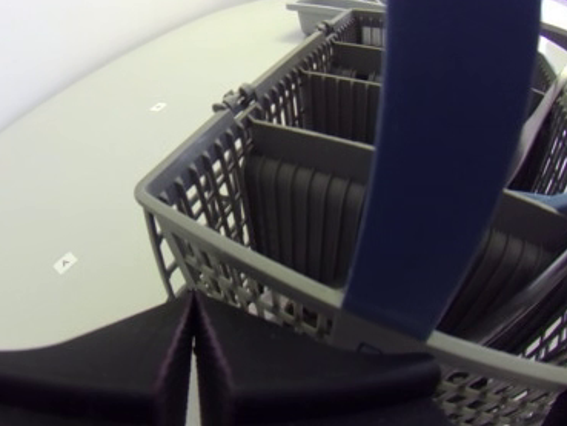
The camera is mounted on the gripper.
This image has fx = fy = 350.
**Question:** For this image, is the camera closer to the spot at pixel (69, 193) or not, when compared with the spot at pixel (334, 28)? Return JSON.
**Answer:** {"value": false}

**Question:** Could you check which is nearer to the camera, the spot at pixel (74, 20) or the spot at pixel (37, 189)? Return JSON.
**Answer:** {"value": "spot at pixel (37, 189)"}

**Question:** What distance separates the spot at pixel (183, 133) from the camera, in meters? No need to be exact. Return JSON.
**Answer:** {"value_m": 0.34}

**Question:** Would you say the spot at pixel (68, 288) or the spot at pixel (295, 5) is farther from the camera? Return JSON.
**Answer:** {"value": "spot at pixel (295, 5)"}

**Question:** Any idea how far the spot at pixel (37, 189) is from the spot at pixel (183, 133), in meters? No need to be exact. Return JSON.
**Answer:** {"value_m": 0.17}

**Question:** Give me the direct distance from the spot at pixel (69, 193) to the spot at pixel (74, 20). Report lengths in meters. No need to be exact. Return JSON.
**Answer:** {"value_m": 0.41}

